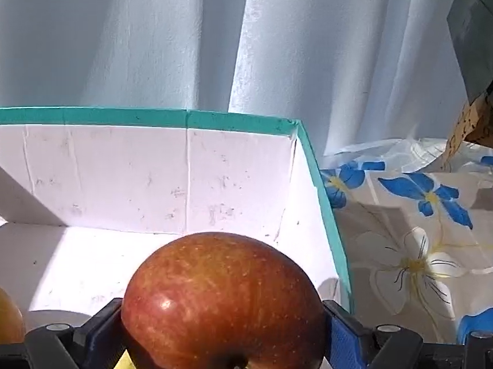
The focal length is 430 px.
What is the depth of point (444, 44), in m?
0.404
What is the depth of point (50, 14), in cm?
33.4
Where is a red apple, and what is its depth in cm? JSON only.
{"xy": [223, 314], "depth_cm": 10.6}
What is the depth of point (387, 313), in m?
0.283
